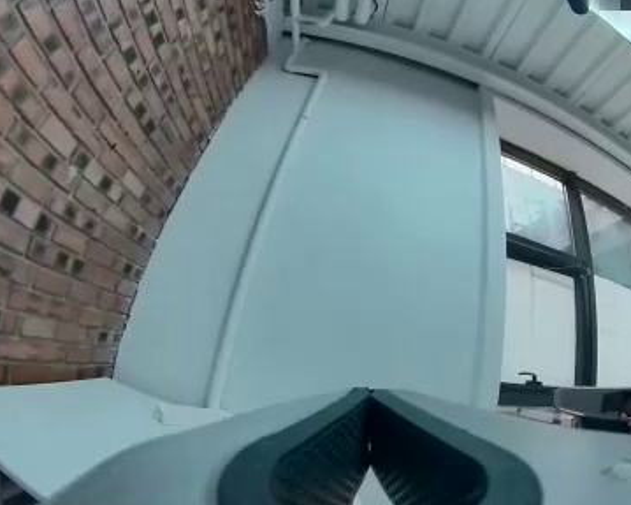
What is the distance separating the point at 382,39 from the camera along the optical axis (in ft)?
4.292

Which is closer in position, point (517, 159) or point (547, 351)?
point (547, 351)

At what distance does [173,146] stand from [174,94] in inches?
7.50

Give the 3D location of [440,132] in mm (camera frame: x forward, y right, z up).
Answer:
(1195, 624, 626)

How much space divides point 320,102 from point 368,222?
696 mm

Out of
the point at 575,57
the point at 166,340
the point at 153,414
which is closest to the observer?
the point at 153,414

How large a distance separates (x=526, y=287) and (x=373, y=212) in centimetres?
109.3

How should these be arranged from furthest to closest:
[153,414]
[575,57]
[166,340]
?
[575,57]
[166,340]
[153,414]

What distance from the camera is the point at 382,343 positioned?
863 millimetres

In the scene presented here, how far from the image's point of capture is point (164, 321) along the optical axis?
885mm

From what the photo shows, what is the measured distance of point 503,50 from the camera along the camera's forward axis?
1.200 meters

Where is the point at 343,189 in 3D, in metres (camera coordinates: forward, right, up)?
(1.065, 0.111, 0.261)

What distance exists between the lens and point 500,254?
0.943 metres

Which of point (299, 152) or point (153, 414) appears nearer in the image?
point (153, 414)

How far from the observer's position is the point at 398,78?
1338 mm

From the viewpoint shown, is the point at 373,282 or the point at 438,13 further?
the point at 438,13

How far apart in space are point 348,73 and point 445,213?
0.984 meters

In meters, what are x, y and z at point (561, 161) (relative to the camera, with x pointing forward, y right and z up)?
(1.447, 1.860, 0.732)

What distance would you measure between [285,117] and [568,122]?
188.5 centimetres

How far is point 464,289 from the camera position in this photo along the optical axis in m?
0.924

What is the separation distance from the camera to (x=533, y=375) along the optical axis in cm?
105.2

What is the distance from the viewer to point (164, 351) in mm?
851

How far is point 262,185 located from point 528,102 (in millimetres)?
1753
